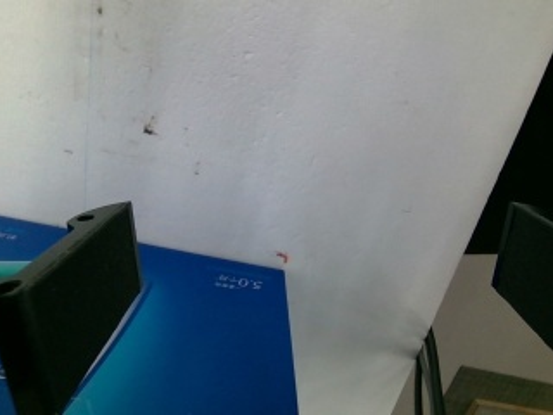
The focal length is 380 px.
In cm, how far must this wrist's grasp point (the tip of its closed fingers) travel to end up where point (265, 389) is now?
11.5

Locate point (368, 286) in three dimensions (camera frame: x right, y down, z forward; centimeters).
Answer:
(7.8, 6.7, 31.6)

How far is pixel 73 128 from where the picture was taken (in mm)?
261

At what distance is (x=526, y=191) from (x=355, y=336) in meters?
0.248

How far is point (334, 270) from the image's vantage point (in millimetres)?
309

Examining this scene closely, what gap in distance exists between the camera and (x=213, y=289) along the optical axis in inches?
10.15

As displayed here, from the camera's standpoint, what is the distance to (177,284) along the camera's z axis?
25.5 cm

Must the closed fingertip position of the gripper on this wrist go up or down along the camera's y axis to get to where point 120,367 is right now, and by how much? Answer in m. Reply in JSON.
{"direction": "down", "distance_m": 0.071}

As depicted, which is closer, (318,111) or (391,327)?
(318,111)

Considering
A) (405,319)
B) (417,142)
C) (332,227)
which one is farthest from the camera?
(405,319)

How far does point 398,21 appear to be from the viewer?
244 mm

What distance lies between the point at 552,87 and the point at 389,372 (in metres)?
0.325

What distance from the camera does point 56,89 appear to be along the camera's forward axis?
0.252m

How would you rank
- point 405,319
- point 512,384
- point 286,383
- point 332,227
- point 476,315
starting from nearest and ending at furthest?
point 286,383 < point 332,227 < point 405,319 < point 476,315 < point 512,384

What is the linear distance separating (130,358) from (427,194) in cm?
23.1

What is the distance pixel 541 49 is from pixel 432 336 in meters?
0.246

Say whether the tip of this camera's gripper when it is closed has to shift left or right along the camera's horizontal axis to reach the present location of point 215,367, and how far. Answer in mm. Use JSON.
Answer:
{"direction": "left", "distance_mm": 44}

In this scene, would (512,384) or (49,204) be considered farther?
(512,384)

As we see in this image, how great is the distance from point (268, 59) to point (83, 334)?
218 mm

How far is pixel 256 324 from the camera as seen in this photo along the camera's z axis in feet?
0.772

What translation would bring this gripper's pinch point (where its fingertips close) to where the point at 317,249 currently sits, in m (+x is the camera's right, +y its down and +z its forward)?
(0.021, 0.027, 0.188)

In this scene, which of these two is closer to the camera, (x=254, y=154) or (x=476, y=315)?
(x=254, y=154)

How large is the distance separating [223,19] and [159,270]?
0.174 meters

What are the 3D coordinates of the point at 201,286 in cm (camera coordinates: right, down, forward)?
(-5.2, 5.4, 25.9)

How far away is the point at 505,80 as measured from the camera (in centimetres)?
26.0

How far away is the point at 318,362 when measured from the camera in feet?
1.128

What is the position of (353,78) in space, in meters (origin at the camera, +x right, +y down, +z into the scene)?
(0.053, -0.088, 0.256)
